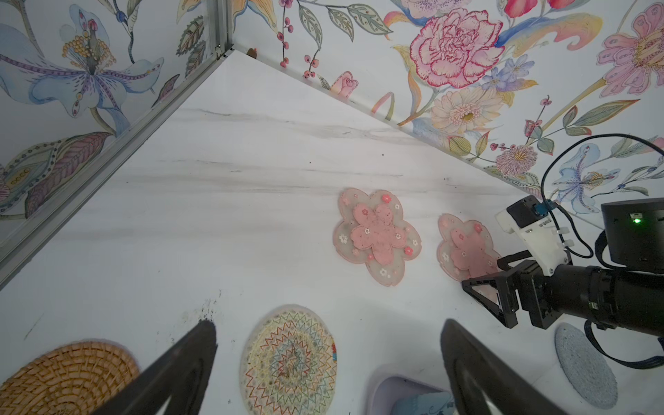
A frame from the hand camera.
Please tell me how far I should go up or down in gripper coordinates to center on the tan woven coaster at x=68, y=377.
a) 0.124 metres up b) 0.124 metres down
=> b
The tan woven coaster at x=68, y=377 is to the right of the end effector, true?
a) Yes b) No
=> b
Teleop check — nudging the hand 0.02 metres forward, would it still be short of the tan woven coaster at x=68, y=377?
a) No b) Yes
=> b
